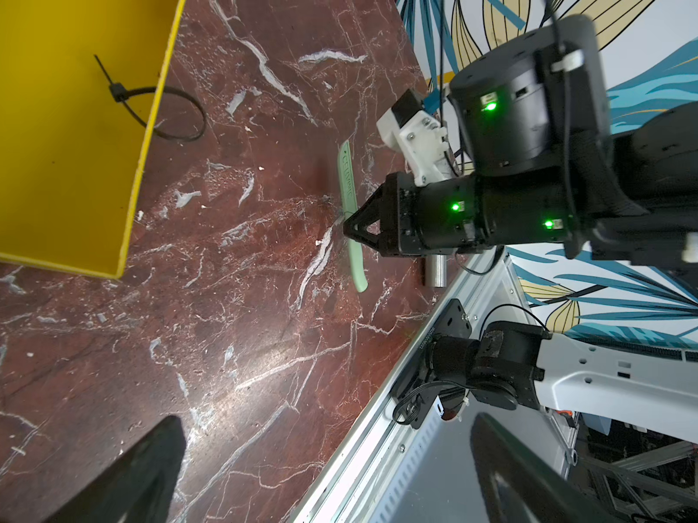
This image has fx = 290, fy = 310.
Looking at this photo, what's the depth of the point at x=399, y=64?
~481 millimetres
How far is the point at x=144, y=268 from where the picture was taken?
~233 millimetres
Checking: how far is the point at x=590, y=126 from my camera right now?
~169 millimetres
distance from camera to the point at x=485, y=22?
~473 millimetres
